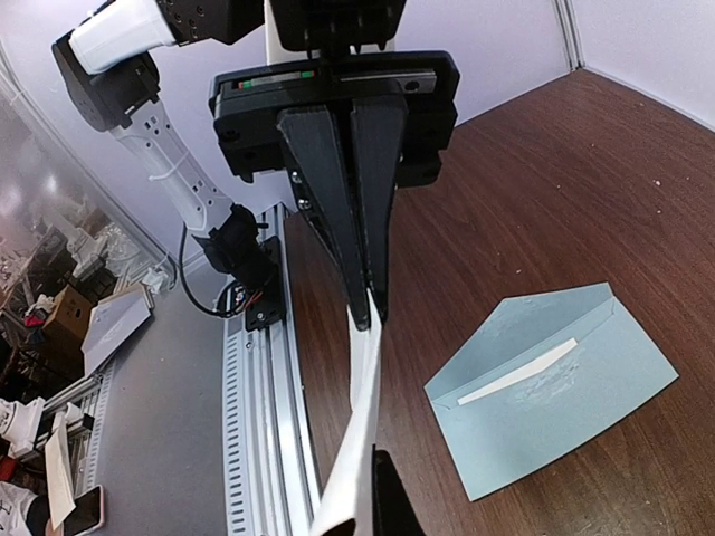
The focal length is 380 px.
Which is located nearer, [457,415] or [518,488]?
[518,488]

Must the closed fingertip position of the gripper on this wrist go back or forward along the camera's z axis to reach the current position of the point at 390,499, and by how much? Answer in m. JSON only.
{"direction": "back", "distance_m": 0.025}

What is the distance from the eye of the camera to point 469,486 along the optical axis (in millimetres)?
283

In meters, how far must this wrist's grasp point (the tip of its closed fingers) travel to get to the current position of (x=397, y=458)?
0.275

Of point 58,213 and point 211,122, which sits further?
point 58,213

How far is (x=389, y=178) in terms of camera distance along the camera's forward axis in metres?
0.126

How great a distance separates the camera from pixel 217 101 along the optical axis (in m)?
0.124

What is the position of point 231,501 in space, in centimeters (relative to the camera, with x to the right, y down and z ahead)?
(-15.2, 27.5, 36.4)

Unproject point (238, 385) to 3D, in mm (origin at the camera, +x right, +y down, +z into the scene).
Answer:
(-170, 164, 482)

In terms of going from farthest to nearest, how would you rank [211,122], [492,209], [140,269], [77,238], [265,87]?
1. [77,238]
2. [140,269]
3. [211,122]
4. [492,209]
5. [265,87]

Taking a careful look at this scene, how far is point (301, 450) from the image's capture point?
38.0 centimetres

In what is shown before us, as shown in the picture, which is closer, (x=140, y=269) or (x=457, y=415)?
(x=457, y=415)

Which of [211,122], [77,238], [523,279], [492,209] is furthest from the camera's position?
[77,238]

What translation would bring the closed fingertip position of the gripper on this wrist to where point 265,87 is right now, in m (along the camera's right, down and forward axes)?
(-0.037, -0.120, 0.034)

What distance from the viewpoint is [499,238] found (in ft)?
1.486

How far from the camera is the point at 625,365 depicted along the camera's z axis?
28.3cm

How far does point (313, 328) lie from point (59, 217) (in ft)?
3.842

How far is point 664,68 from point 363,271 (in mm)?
690

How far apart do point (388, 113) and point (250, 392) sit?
1.417 ft

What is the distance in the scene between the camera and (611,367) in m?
0.288

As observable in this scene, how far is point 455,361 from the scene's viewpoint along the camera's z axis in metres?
0.351

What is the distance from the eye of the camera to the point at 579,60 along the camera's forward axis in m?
0.653

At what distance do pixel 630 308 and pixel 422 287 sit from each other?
24.4 cm

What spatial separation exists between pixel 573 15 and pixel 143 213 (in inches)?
38.95

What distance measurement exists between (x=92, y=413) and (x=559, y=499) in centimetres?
81.0

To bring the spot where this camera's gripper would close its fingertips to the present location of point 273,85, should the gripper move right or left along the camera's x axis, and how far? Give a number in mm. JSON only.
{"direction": "left", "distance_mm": 35}

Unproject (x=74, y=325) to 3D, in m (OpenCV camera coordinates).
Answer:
(-2.214, 0.459, 2.302)
